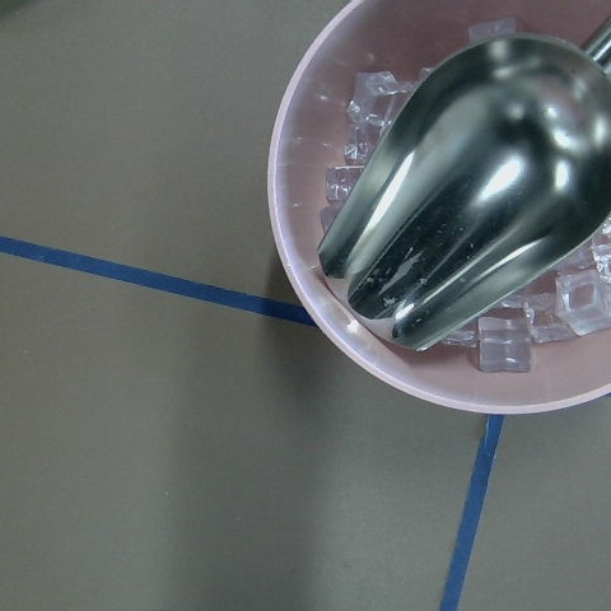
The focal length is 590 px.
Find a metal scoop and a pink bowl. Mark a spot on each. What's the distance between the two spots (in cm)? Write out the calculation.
Metal scoop: pixel (502, 164), depth ≈ 25.3 cm
Pink bowl: pixel (397, 37), depth ≈ 29.5 cm
Gap across the image ≈ 8.3 cm
Depth gap = 29.5 - 25.3 = 4.2 cm
Distance = sqrt(gap across the image^2 + depth gap^2) = sqrt(8.3^2 + 4.2^2) = 9.3 cm
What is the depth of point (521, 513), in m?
0.34
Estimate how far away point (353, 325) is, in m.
0.28
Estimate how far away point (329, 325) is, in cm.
26.0
